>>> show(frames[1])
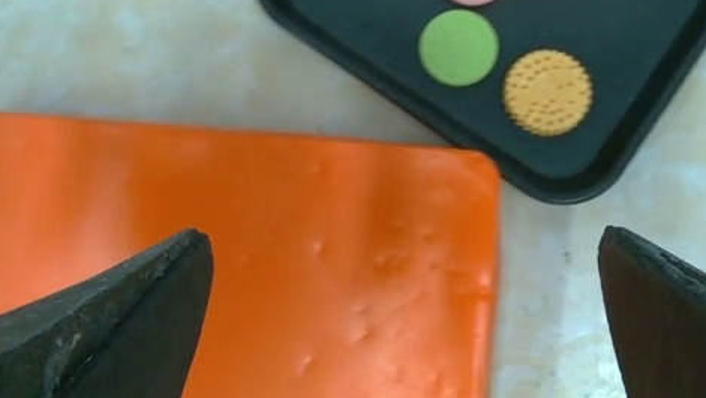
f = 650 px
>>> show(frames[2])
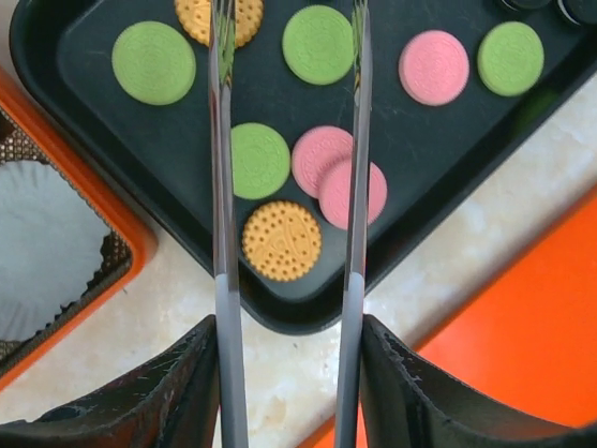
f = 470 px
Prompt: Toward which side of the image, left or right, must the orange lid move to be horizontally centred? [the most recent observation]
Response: left

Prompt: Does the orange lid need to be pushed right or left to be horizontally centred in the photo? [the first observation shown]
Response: right

